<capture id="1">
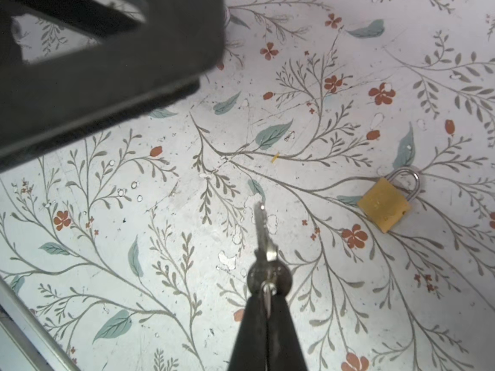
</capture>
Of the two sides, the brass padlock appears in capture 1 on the right.
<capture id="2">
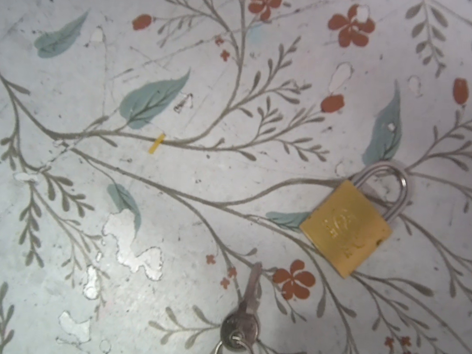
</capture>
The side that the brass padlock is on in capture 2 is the right.
